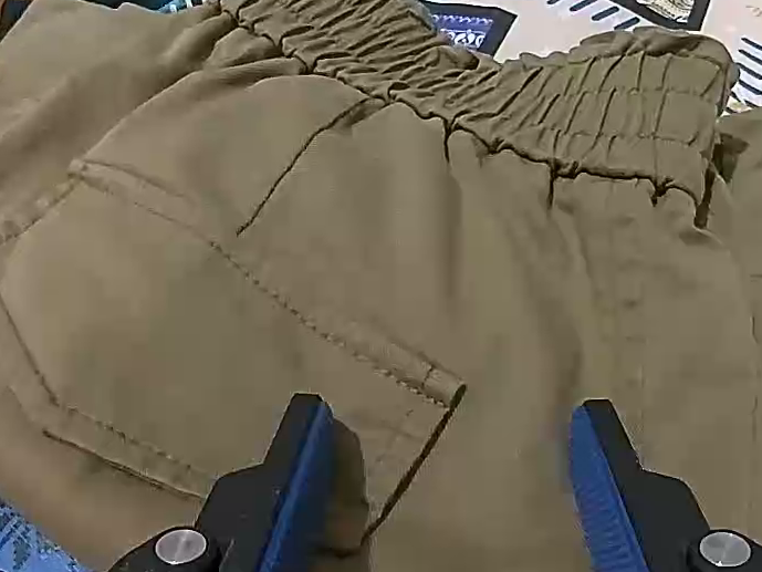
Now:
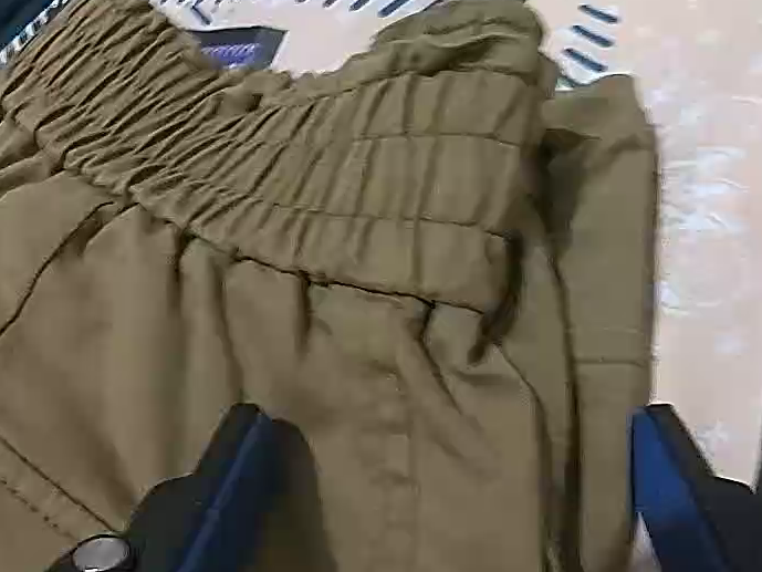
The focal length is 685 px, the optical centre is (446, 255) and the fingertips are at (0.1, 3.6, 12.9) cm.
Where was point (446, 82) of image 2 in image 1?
[668, 60]
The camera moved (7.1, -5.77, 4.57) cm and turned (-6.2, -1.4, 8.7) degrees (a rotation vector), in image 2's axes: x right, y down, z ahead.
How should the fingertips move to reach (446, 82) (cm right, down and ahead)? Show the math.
Match in image 1: (668, 60)
Lens distortion: too large to triangulate
Estimated depth ≈ 14.8 cm
Right of the camera = (x - centre x) · depth / focal length = (446 - 446) · 14.8 / 685 = 0.0 cm
Down from the camera = (y - centre y) · depth / focal length = (82 - 255) · 14.8 / 685 = -3.7 cm
From the fingertips = (right, down, depth) - fingertips = (0.0, -3.7, 14.8) - (0.1, 3.6, 12.9) = (-0.1, -7.3, 1.9) cm
Between the fingers? no
